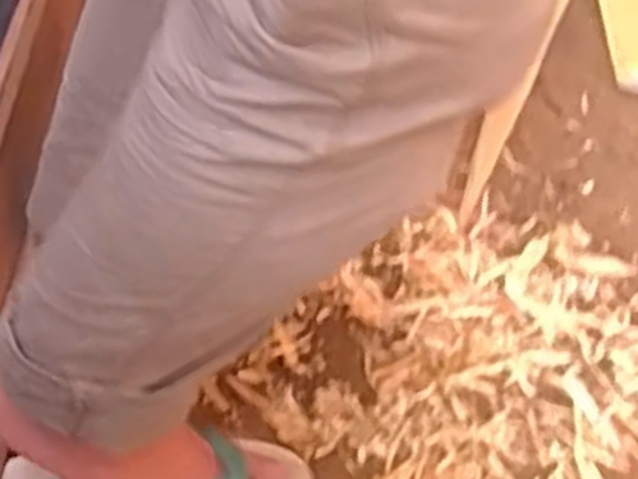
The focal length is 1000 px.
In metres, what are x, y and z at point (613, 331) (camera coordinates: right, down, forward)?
(0.282, 0.088, 1.020)

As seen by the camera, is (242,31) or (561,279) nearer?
(242,31)

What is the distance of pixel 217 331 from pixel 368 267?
46.2cm

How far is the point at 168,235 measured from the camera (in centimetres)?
53.3

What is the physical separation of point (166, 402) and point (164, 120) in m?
0.243

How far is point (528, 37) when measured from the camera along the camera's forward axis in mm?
474

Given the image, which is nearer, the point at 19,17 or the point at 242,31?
the point at 242,31

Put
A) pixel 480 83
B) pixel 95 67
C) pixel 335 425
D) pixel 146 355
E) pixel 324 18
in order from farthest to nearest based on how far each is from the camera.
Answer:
pixel 335 425 → pixel 95 67 → pixel 146 355 → pixel 480 83 → pixel 324 18

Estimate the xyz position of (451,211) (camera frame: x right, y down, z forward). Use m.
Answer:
(0.145, -0.032, 1.132)

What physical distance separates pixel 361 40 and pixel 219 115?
0.089 metres

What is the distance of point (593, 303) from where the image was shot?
1.042 metres

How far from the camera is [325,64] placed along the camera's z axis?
0.434m

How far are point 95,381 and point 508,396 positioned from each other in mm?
453

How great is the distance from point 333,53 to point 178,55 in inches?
3.95

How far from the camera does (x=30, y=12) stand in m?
0.910

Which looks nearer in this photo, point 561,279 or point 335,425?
point 335,425

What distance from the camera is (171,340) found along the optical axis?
0.605 m

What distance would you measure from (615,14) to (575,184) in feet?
0.962

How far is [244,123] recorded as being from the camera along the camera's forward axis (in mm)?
476

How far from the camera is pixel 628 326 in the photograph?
1023mm

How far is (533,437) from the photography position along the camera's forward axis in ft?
3.049

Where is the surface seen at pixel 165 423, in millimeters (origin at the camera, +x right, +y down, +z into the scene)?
(-107, 129, 701)

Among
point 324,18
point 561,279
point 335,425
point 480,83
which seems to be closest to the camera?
point 324,18
